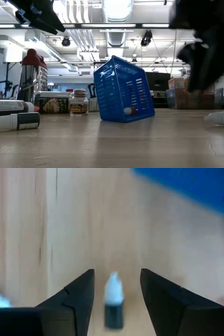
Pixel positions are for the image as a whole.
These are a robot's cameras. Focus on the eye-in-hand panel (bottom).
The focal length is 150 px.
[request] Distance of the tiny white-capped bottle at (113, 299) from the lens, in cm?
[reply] 13.2
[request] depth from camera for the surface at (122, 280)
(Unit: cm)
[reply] 14.9
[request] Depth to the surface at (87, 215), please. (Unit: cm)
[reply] 15.5
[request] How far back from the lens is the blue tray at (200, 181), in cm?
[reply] 15.6
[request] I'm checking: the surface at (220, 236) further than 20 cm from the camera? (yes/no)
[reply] no
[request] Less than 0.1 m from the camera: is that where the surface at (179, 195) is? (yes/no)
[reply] no
